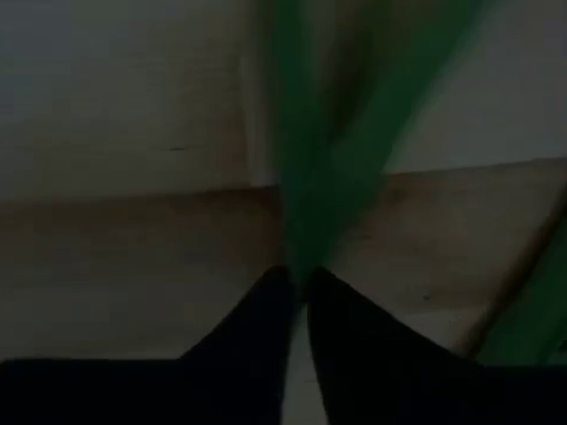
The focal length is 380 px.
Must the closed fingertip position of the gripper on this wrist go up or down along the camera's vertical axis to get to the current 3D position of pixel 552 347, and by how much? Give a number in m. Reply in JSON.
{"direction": "down", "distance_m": 0.024}

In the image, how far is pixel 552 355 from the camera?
128mm

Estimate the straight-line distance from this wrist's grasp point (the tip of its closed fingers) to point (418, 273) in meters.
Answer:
0.03

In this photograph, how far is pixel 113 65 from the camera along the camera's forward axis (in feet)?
0.28

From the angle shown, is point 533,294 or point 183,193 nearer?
point 183,193

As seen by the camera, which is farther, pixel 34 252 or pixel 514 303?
pixel 514 303

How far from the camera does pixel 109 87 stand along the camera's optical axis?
0.282ft

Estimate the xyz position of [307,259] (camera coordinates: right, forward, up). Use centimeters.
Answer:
(0.6, 10.6, -1.3)

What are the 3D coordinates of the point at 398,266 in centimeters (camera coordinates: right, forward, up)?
(3.2, 11.1, -1.5)

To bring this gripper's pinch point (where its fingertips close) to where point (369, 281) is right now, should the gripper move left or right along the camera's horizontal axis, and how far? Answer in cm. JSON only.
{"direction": "right", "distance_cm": 2.0}

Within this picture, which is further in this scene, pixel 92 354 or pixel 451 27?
pixel 92 354

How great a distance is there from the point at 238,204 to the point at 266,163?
0.01 metres

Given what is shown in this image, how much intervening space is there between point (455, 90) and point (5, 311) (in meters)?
0.13

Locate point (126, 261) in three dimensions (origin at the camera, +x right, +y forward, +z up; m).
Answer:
(-0.043, 0.102, -0.013)

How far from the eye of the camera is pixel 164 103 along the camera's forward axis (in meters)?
0.09

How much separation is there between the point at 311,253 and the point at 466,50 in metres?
0.06

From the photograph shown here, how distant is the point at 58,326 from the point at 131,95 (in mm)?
69

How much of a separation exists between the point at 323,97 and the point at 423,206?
0.04 meters

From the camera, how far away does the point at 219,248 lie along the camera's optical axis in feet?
0.34

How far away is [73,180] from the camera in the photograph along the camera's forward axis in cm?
9.2

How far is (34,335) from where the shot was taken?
10.6 cm

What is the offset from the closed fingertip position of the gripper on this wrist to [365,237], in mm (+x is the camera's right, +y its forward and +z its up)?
(18, -4, 12)

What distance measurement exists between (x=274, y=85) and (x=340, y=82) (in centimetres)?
1.6

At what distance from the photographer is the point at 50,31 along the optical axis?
8.0 centimetres

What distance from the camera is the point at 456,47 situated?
91 millimetres
